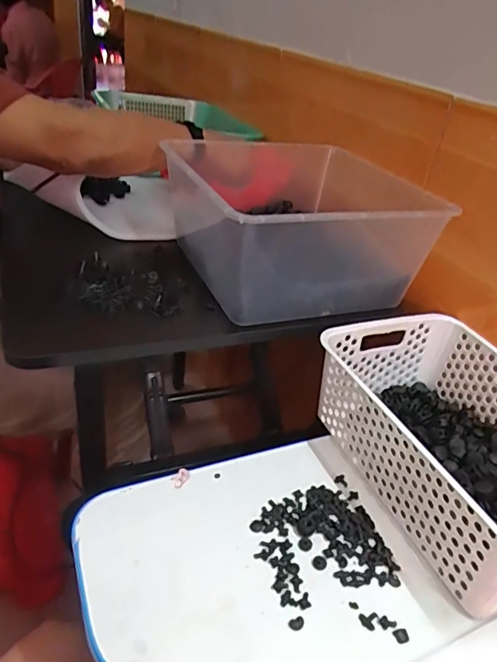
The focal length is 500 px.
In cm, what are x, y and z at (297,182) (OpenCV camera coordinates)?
(8.4, -25.2, 83.9)

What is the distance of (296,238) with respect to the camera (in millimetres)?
521

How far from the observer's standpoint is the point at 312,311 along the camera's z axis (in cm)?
60.6

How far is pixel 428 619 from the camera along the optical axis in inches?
16.39

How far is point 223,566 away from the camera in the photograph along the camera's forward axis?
1.439ft

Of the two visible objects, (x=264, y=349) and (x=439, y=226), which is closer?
(x=439, y=226)

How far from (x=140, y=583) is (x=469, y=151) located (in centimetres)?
58.0

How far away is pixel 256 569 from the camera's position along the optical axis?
43.9 cm

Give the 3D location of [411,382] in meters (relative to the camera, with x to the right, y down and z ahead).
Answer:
(0.219, 0.070, 0.667)

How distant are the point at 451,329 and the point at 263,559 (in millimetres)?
379

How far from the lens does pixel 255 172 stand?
2.749 ft

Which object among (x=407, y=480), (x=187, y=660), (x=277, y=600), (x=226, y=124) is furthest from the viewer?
(x=226, y=124)

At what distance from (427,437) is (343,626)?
0.760 ft

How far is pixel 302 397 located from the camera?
890mm

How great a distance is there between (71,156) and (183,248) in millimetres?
185

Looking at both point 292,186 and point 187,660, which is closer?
point 187,660

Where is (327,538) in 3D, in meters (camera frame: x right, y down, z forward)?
(0.075, 0.197, 0.470)

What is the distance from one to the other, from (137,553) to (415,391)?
1.309 ft

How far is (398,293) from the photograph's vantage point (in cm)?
65.7

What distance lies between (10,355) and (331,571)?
1.210 feet

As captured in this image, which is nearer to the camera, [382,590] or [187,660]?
[187,660]

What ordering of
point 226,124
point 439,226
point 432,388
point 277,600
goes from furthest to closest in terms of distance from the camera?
point 226,124 > point 432,388 > point 439,226 > point 277,600

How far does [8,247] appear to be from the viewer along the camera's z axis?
780 mm
